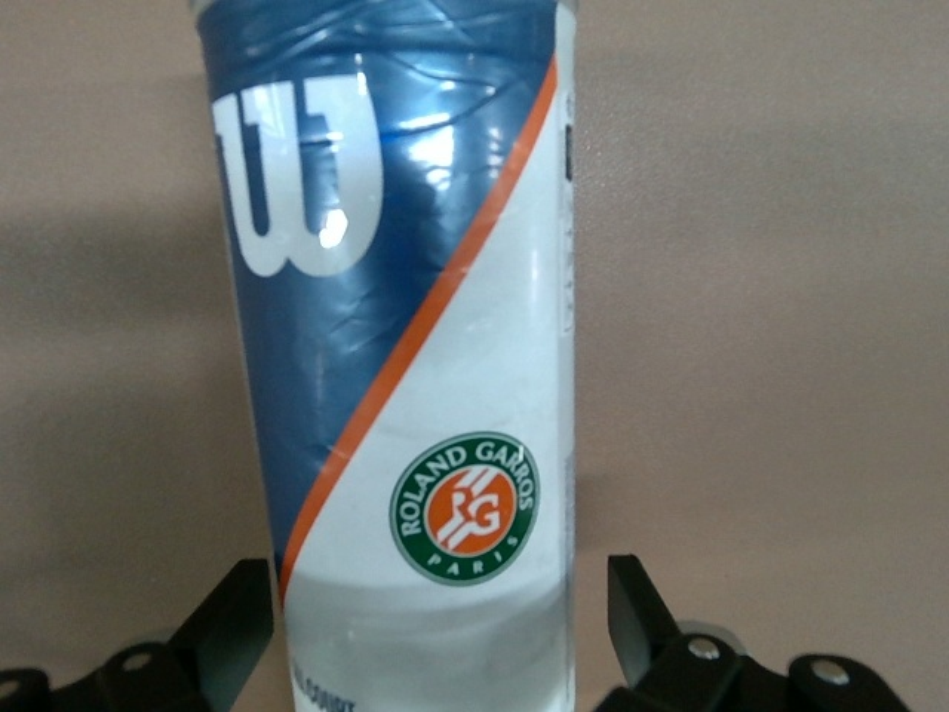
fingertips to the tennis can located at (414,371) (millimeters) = 88
